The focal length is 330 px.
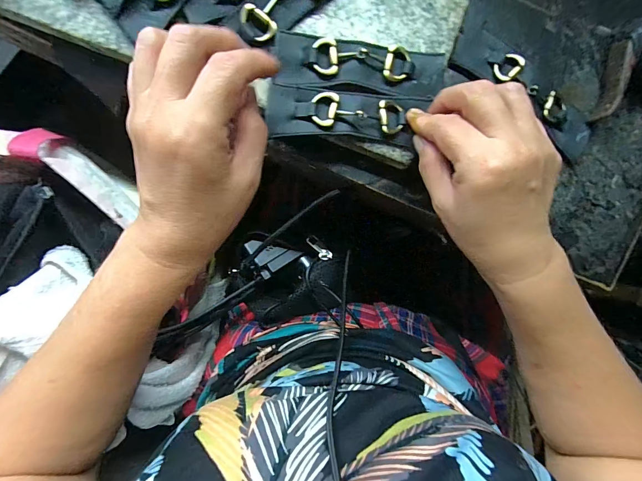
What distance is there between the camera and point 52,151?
0.31 metres

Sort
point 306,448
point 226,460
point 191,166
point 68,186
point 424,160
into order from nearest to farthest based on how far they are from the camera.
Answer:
point 191,166 < point 226,460 < point 306,448 < point 424,160 < point 68,186

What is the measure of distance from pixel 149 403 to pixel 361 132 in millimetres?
322

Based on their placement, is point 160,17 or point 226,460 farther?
point 160,17

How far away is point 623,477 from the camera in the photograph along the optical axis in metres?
0.22

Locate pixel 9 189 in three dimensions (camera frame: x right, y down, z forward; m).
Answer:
(-0.275, -0.045, 0.291)

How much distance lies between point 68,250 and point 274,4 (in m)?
0.27

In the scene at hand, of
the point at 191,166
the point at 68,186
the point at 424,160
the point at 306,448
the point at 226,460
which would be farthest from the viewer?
the point at 68,186

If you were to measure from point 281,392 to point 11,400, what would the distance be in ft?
0.56

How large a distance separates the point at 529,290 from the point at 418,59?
18.3 cm

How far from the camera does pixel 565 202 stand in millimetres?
286

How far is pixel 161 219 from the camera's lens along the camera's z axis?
0.611 ft

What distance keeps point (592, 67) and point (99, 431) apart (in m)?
0.49

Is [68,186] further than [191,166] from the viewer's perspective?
Yes

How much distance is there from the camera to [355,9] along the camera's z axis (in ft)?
0.81

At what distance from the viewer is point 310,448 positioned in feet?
0.69

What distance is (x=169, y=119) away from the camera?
0.528ft

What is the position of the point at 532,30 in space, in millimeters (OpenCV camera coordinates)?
(179, -177, 279)

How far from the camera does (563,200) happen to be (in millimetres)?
286

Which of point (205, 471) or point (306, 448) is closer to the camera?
point (205, 471)

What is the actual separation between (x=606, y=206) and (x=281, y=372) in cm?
32.1

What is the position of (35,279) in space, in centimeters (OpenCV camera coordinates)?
(-23.7, 3.3, 27.4)

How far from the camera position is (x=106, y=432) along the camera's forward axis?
0.786ft
